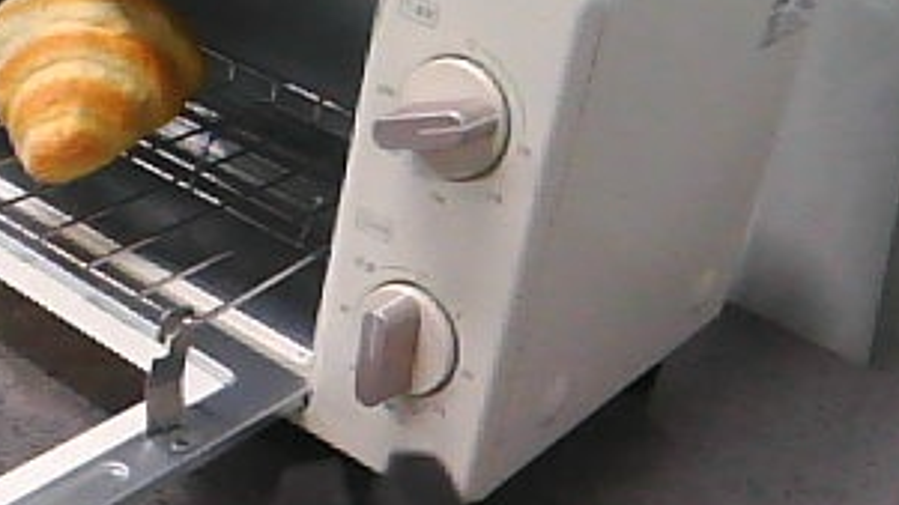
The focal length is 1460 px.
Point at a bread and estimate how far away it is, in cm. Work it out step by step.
Location: (82, 55)
Opposite edges: (1, 116), (167, 10)
Size in the image = sqrt((167 - 1)^2 + (116 - 10)^2) = 197 px
True size ≈ 7.4 cm
Depth = focal length * true size / size in the image = 1460 * 7.4 / 197 = 54.8 cm
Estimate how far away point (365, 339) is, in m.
0.44
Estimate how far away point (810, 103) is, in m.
0.66
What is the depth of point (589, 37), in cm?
40.4
